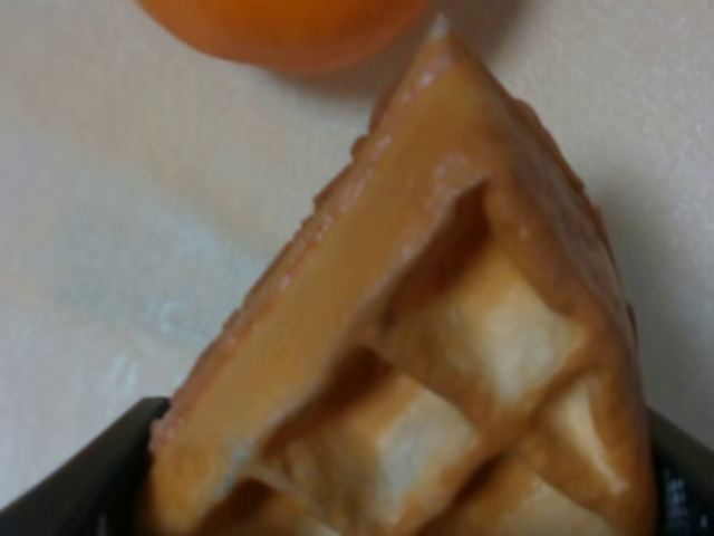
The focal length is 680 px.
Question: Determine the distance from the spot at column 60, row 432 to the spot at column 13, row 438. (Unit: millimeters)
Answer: Around 15 millimetres.

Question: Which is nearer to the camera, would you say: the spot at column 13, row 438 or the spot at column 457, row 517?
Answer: The spot at column 457, row 517.

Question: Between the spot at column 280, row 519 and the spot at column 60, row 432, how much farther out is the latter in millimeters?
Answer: Around 111 millimetres.

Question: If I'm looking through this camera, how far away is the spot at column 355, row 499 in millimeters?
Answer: Around 80 millimetres.

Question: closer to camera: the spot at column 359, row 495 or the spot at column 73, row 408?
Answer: The spot at column 359, row 495.

